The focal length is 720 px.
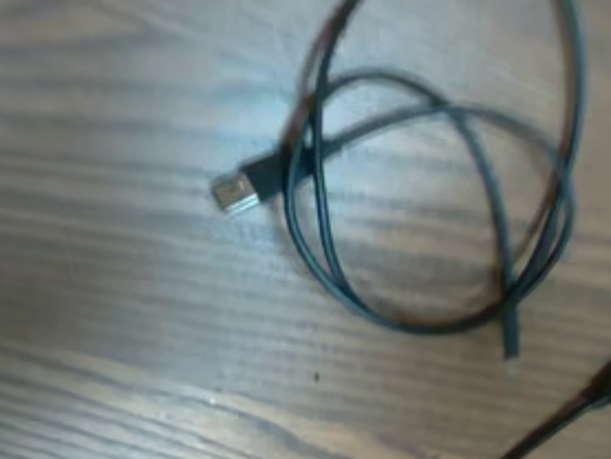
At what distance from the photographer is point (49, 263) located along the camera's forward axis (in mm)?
261

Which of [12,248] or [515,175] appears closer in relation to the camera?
[12,248]

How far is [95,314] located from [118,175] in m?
0.052

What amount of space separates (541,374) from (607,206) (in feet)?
0.263

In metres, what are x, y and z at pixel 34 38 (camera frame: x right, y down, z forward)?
(-0.092, -0.065, 0.251)

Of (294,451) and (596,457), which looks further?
(596,457)

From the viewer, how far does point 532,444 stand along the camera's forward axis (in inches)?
12.44

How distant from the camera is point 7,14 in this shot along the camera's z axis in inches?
9.79

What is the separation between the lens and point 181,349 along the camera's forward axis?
27.5 centimetres

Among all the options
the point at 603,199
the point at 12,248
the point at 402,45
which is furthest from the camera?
the point at 603,199

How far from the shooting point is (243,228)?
0.904 feet

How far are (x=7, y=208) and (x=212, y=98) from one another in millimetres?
82

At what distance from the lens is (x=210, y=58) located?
26.5 centimetres

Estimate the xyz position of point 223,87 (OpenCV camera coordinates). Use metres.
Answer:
(-0.030, -0.052, 0.268)

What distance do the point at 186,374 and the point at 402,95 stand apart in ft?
0.450

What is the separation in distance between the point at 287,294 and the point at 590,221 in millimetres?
138

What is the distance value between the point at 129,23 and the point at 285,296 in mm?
115

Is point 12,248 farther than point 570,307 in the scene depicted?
No

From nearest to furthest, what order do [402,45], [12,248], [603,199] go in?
[12,248] → [402,45] → [603,199]

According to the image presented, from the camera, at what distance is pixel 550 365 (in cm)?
31.4

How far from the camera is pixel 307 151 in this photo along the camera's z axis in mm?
277

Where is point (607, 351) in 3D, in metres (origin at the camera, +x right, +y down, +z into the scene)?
(0.139, 0.056, 0.321)

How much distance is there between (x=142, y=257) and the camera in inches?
10.55
